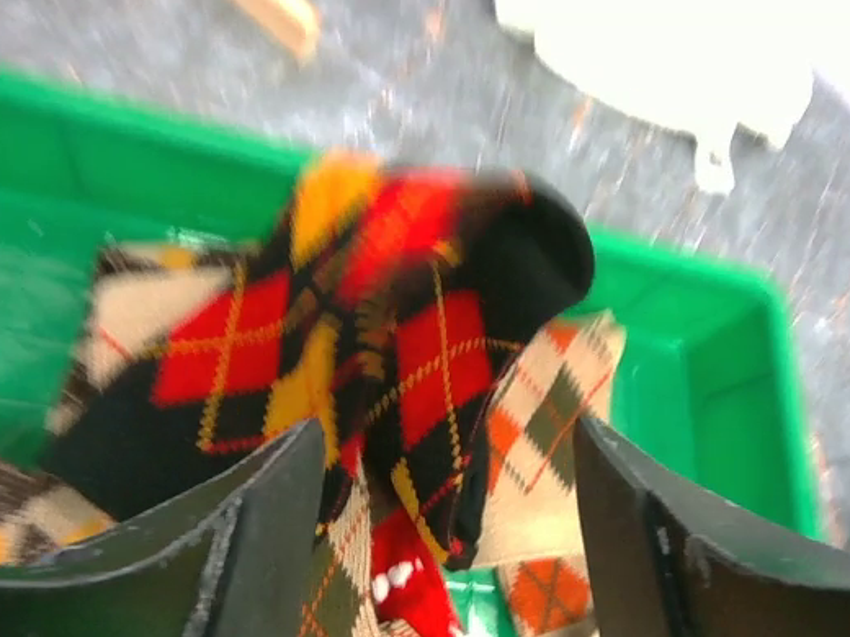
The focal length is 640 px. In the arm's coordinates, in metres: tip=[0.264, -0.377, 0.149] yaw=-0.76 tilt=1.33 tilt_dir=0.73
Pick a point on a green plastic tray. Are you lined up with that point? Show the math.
Green plastic tray: at (41, 172)
Spot straight below the gripper: (378, 501)
Offset right in the picture ≈ -0.134 m
Offset up in the picture ≈ 0.119 m
Picture right, in the arm's axes = (cos(yaw), sin(yaw)) = (cos(-0.76), sin(-0.76)) = (0.725, -0.689)
Picture up, in the arm's axes = (-sin(yaw), cos(yaw)) = (0.689, 0.725)
Move = offset right × picture right + offset up × picture up = -0.134 × (0.725, -0.689) + 0.119 × (0.689, 0.725) = (-0.015, 0.179) m
New position = tip + move = (0.264, -0.377) + (-0.015, 0.179) = (0.249, -0.198) m
Length of the move = √((-0.015)² + 0.179²) = 0.180 m
Lined up (within 0.02 m)? 0.180 ≥ 0.02, so no
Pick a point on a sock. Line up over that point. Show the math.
Sock: at (561, 378)
Spot straight below the gripper: (378, 501)
Offset right in the picture ≈ 0.073 m
Offset up in the picture ≈ 0.055 m
Picture right, in the arm's axes = (cos(yaw), sin(yaw)) = (cos(-0.76), sin(-0.76)) = (0.725, -0.689)
Picture up, in the arm's axes = (-sin(yaw), cos(yaw)) = (0.689, 0.725)
Move = offset right × picture right + offset up × picture up = 0.073 × (0.725, -0.689) + 0.055 × (0.689, 0.725) = (0.091, -0.010) m
New position = tip + move = (0.264, -0.377) + (0.091, -0.010) = (0.355, -0.387) m
Length of the move = √(0.091² + (-0.010)²) = 0.092 m
Lined up to begin with (within 0.02 m)? 0.092 ≥ 0.02, so no
